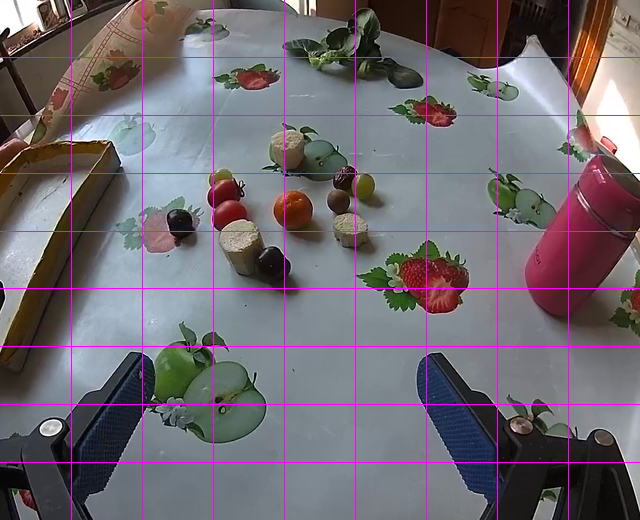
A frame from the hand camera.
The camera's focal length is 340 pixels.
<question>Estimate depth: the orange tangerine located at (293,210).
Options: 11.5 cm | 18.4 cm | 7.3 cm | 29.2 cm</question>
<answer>29.2 cm</answer>
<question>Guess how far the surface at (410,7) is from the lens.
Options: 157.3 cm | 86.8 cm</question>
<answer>157.3 cm</answer>
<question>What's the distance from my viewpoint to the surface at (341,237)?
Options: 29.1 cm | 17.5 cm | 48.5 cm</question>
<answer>29.1 cm</answer>
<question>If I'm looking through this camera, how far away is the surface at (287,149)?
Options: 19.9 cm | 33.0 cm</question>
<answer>33.0 cm</answer>
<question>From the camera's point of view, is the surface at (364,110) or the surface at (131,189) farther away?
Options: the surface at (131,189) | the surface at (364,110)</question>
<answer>the surface at (364,110)</answer>
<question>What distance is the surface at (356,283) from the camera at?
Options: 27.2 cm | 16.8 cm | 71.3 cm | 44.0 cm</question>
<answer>27.2 cm</answer>
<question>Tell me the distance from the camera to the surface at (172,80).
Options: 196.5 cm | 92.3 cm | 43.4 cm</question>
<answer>43.4 cm</answer>
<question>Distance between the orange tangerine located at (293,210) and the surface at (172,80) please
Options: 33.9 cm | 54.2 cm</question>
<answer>33.9 cm</answer>
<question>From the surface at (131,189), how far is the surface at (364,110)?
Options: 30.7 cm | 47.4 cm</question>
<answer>30.7 cm</answer>
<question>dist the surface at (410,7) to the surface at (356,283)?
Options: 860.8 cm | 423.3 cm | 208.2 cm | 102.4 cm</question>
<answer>208.2 cm</answer>
